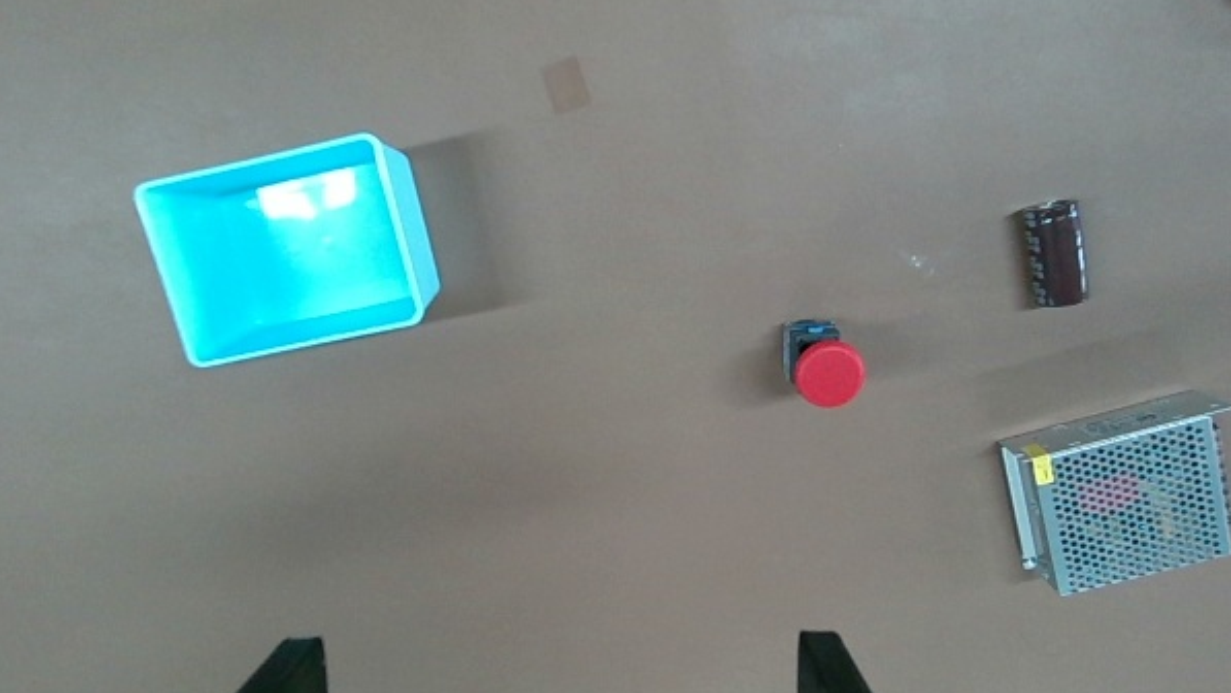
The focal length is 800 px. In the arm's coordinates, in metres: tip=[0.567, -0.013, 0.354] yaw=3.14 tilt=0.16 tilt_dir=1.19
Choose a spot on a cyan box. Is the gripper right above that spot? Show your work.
Cyan box: at (262, 161)
Going straight down, the gripper lands at: (632, 317)
Error right in the picture ≈ -0.200 m
Error up in the picture ≈ 0.103 m
Picture right, in the arm's axes = (cos(yaw), sin(yaw)) = (cos(3.14), sin(3.14)) = (-1.000, 0.002)
Picture up, in the arm's axes = (-sin(yaw), cos(yaw)) = (-0.002, -1.000)
Move = error right * picture right + error up * picture up = -0.200 * (-1.000, 0.002) + 0.103 * (-0.002, -1.000) = (0.200, -0.103) m
Goal = tip + move = (0.567, -0.013) + (0.200, -0.103) = (0.767, -0.116) m
Distance to move = sqrt(0.200^2 + (-0.103)^2) = 0.225 m
Lined up (within 0.02 m)? 0.225 >= 0.02, so no
